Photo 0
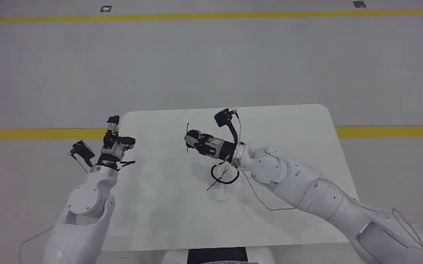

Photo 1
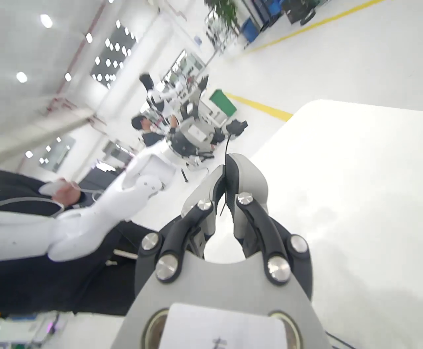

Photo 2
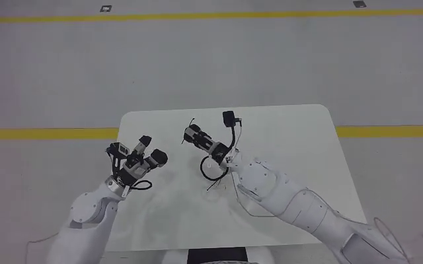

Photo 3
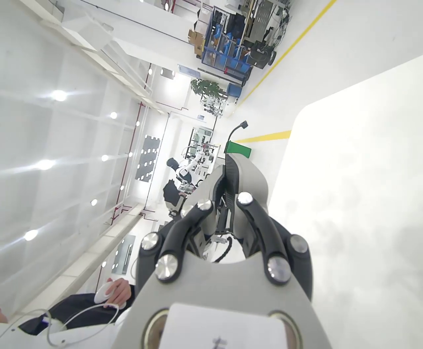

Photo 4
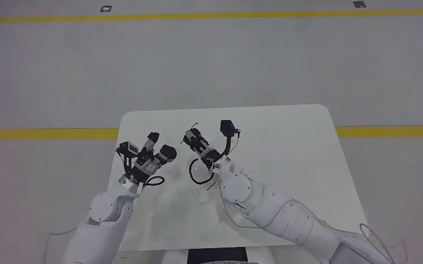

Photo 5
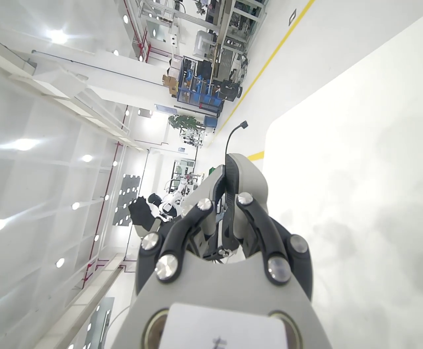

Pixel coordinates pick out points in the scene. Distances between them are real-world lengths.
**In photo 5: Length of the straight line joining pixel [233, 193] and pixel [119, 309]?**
~325.3 inches.

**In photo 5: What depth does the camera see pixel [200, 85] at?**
~173.6 inches.

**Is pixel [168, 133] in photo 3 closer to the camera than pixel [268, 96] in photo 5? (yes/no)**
No.

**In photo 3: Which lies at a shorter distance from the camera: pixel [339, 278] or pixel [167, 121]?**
Pixel [339, 278].

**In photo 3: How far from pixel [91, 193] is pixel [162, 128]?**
~146.4 inches.

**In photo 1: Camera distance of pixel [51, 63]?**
~177.7 inches.

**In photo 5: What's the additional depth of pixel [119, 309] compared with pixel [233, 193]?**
~203.5 inches.

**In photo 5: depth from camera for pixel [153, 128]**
~273.7 inches.

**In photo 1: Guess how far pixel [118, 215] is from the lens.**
~15.3 inches.

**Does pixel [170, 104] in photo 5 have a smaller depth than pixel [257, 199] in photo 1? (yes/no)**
No.

